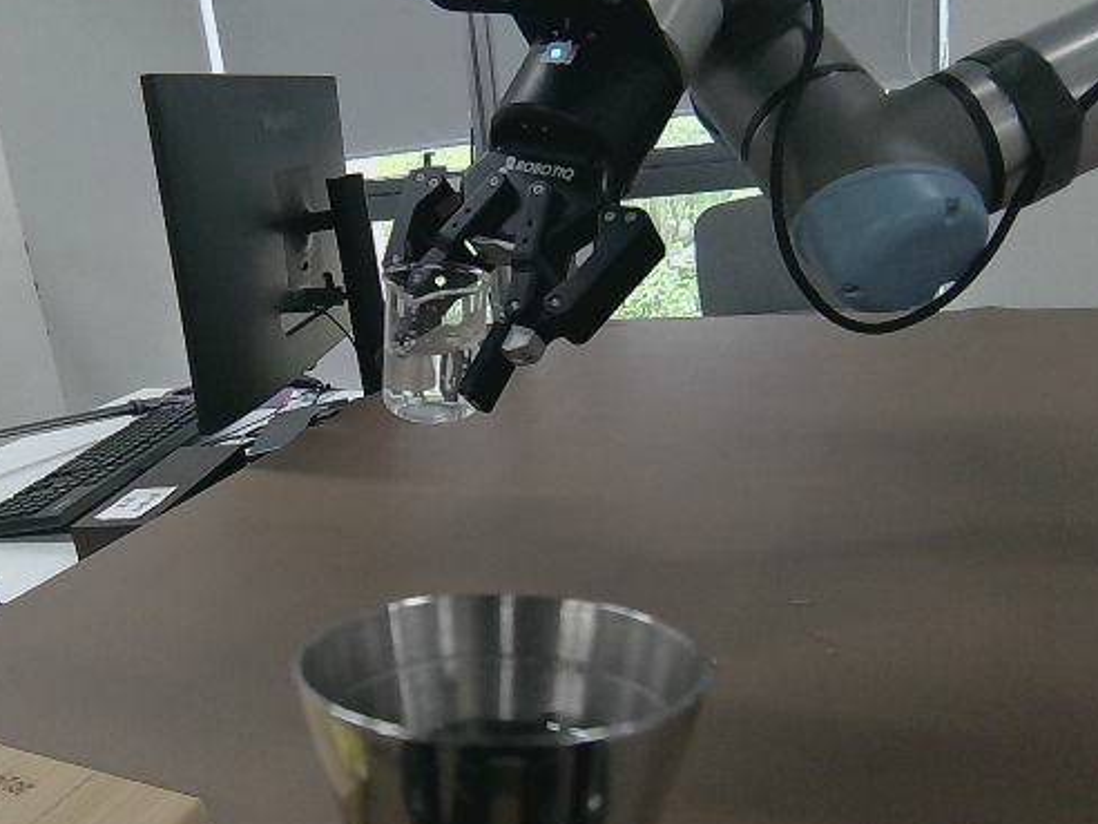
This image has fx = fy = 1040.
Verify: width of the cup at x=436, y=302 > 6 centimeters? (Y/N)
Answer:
N
